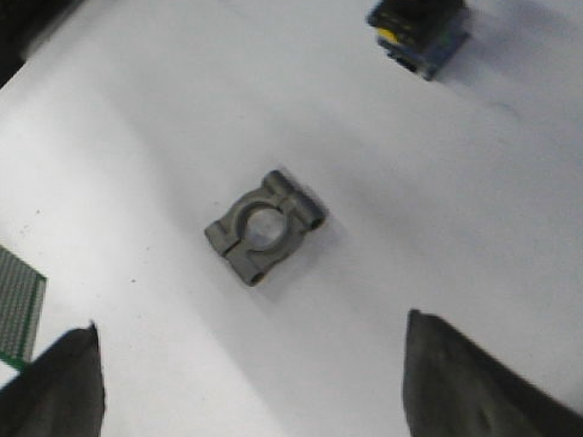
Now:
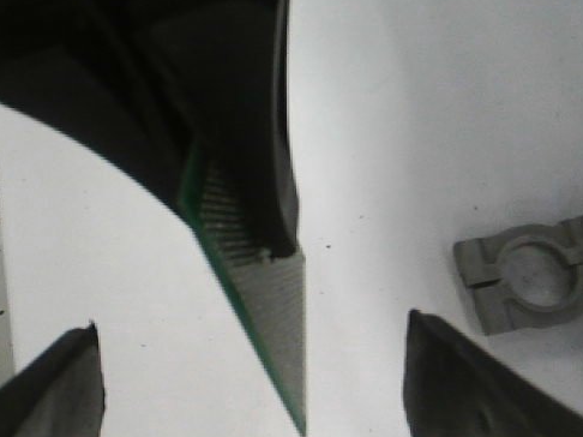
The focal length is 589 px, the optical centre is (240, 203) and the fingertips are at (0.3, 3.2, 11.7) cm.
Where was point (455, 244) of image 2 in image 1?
[204, 231]
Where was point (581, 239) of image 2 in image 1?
[276, 187]
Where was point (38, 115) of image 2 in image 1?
out of view
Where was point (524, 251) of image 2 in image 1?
[256, 215]
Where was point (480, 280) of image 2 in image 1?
[226, 247]
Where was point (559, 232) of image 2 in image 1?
[263, 189]
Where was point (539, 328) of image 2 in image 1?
[283, 261]
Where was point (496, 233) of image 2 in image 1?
[227, 211]
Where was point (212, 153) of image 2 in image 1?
out of view
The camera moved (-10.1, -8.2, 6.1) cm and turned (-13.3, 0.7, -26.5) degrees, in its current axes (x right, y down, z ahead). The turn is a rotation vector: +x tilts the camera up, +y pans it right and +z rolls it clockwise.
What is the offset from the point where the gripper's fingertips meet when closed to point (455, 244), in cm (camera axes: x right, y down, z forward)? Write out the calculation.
In image 1: (204, 231)
Lens distortion: small
Without the rotation = (204, 231) rotated by (13.3, -0.7, 26.5) degrees = (219, 77)
Shift in x = 219 - 455 = -236 px
Pixels from centre = 219 - 240 = -21 px
Depth = (focal length * move right - pixels from centre * move ahead) / shift = (589 * (-10.1) - (-21) * 6.1) / (-236) = (-5948.9 - (-128.1)) / (-236) = -5820.8 / (-236) = 24.7 cm
Right of the camera = (x - centre x) * depth / focal length = (455 - 240) * 24.7 / 589 = 9.0 cm
Down from the camera = (y - centre y) * depth / focal length = (244 - 203) * 24.7 / 589 = 1.7 cm
Offset = (right, down, depth) - fingertips = (9.0, 1.7, 24.7) - (0.3, 3.2, 11.7) = (8.7, -1.5, 13.0) cm
If I closed now, would that point be between the fingertips? no
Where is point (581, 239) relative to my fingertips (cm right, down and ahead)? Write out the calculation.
In image 1: (276, 187)
Lens distortion: small
Without the rotation = (276, 187) rotated by (13.3, -0.7, 26.5) degrees = (305, 69)
Shift in x = 305 - 581 = -276 px
Pixels from centre = 305 - 240 = 65 px
Depth = (focal length * move right - pixels from centre * move ahead) / shift = (589 * (-10.1) - 65 * 6.1) / (-276) = (-5948.9 - 396.5) / (-276) = -6345.4 / (-276) = 23.0 cm
Right of the camera ≈ 13.1 cm
Down from the camera ≈ 1.4 cm
Offset = (right, down, depth) - fingertips = (13.1, 1.4, 23.0) - (0.3, 3.2, 11.7) = (12.8, -1.8, 11.3) cm
If I closed now, would that point be between the fingertips? no
